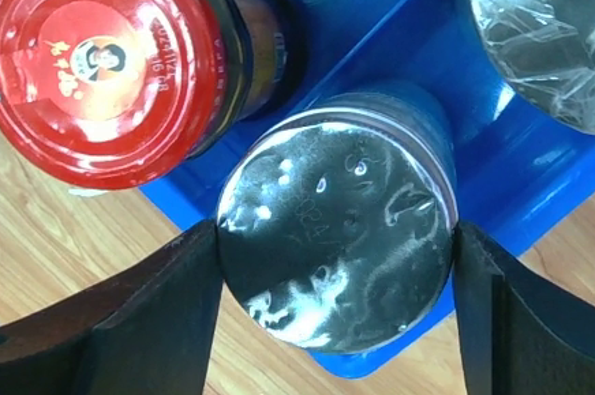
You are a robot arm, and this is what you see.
**What gripper opening do I need for the silver-lidded jar at column 336, row 217, in inches? Roughly is fine. Answer in a sentence.**
I'd say 2 in.

**I want to know how far the silver-lidded jar at column 336, row 217 is from the red-lidded jar at column 131, row 46. Report lengths in inches. Roughly is fine. Tell me briefly.**
Close to 3 in.

**Can you tell how far the silver-lidded jar at column 336, row 217 is from the camera, in inches? Roughly is fine. Tell me briefly.**
5 in.

